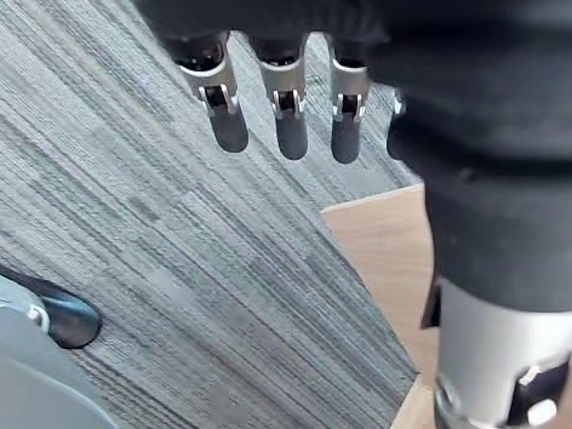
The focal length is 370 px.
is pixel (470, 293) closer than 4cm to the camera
no
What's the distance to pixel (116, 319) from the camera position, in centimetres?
Pixel (116, 319) sits about 54.9cm away.
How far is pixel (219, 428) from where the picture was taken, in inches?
Around 23.1in.
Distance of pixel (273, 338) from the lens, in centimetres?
63.5cm from the camera.
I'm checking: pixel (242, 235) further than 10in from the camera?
yes
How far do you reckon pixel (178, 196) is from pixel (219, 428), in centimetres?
The distance is about 36.7cm.
